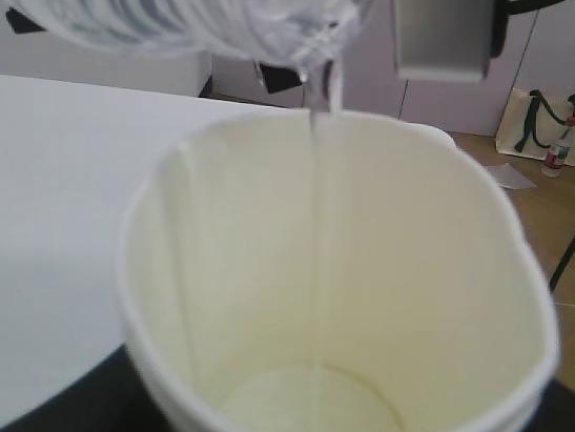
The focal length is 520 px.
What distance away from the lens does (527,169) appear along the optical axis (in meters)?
1.897

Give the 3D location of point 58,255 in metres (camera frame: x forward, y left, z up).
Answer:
(0.304, 0.132, -0.023)

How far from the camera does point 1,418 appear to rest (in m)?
0.222

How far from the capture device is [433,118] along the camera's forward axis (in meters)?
2.078

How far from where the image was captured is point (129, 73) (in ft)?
3.950

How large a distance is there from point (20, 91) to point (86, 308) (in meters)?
0.287

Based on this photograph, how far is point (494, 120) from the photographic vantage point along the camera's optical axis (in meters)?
2.063

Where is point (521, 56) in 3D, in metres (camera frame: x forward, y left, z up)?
(1.912, -0.877, 0.598)

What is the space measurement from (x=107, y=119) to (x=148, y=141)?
2.03 inches

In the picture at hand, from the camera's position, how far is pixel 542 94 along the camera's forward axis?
6.396 feet

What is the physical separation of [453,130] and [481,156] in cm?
18.9

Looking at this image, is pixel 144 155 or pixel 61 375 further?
pixel 144 155

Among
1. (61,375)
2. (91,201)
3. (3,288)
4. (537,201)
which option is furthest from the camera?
(537,201)

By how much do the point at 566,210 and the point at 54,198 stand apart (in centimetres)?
171.3

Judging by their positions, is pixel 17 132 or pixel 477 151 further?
pixel 477 151

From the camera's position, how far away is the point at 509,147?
2009 mm

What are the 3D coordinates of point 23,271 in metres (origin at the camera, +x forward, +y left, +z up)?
(0.292, 0.145, -0.030)

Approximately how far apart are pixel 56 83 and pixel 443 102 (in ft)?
5.838

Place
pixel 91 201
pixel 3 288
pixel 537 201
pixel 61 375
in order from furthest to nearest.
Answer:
pixel 537 201
pixel 91 201
pixel 3 288
pixel 61 375

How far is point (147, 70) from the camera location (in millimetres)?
1334

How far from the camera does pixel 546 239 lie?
1551 mm

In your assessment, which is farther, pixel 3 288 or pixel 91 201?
pixel 91 201

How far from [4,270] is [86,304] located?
55 millimetres
